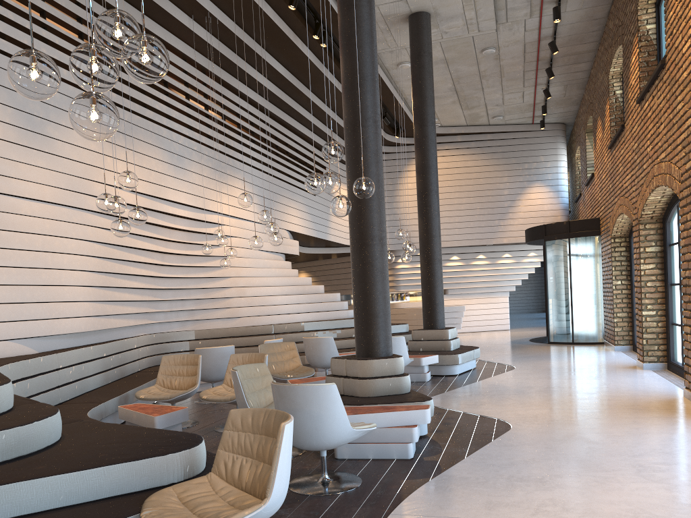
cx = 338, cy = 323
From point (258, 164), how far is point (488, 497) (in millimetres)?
9349

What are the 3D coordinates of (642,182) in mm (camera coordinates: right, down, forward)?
(4308, -1996, 8426)

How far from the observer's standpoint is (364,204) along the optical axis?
583cm

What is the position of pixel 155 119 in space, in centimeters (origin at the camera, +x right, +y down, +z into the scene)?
(-259, -288, 841)

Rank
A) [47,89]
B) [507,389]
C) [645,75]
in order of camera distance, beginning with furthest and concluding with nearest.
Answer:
[645,75]
[507,389]
[47,89]

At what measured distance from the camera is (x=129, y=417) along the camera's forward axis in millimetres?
5636

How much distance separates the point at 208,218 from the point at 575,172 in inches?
498

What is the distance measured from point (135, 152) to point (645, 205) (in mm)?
7093

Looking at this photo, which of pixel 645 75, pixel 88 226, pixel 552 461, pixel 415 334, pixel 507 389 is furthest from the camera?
pixel 415 334

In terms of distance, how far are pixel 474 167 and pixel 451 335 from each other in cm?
943

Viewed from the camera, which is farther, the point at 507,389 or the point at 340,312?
the point at 340,312

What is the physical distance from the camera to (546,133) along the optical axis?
689 inches

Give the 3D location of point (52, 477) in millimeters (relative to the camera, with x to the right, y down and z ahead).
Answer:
(-1350, 731, 2811)

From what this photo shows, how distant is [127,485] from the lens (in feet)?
9.80

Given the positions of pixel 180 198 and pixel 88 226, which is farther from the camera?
pixel 180 198

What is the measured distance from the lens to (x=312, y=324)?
37.0 ft

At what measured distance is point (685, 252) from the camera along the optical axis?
21.0ft

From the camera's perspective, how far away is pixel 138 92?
26.4ft

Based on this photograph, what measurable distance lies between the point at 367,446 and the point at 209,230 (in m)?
6.21

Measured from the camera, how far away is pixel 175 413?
542cm

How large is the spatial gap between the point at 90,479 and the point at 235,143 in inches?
349

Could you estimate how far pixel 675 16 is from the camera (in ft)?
21.1

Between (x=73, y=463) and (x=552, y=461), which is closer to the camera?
(x=73, y=463)
